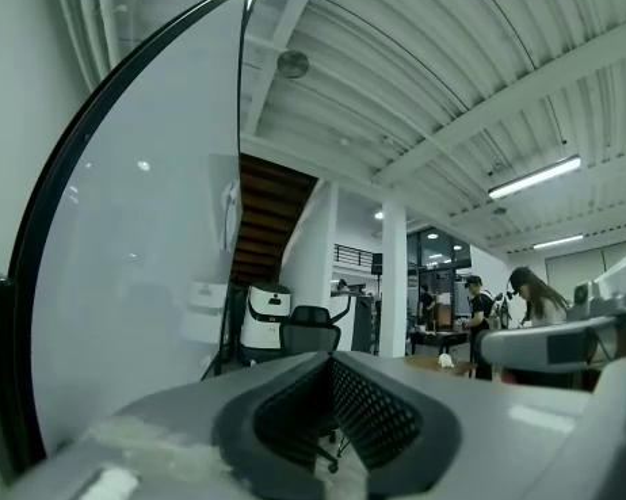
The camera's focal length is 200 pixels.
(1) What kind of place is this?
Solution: An indoor workshop or lab
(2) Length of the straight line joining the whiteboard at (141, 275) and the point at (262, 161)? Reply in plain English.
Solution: A straight line from the whiteboard at (141, 275) to the point at (262, 161) would be 2.25 m long.
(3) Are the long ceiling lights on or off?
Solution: On
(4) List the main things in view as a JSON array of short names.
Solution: ["whiteboard", "staircase", "office chair", "black and white machine", "white pillar", "people", "tables", "ceiling lights", "grey robot part"]
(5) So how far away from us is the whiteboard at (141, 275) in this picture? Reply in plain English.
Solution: From where the picture was taken, the whiteboard at (141, 275) is about 0.31 m away.
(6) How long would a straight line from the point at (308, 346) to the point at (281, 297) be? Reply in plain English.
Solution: As the crow flies, the point at (308, 346) to the point at (281, 297) is 1.02 m.
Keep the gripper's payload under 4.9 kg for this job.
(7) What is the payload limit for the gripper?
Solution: 4.9 kg
